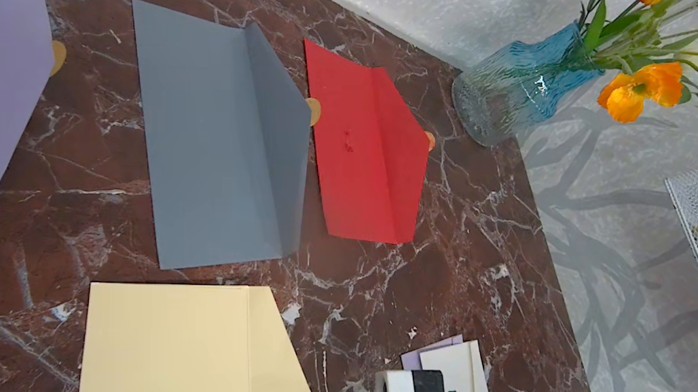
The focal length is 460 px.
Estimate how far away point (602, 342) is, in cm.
78.8
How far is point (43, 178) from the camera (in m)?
0.299
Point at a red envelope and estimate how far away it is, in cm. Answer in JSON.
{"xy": [370, 139], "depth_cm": 55.0}
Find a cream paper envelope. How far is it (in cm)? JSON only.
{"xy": [189, 348], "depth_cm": 32.1}
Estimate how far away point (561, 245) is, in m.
0.860
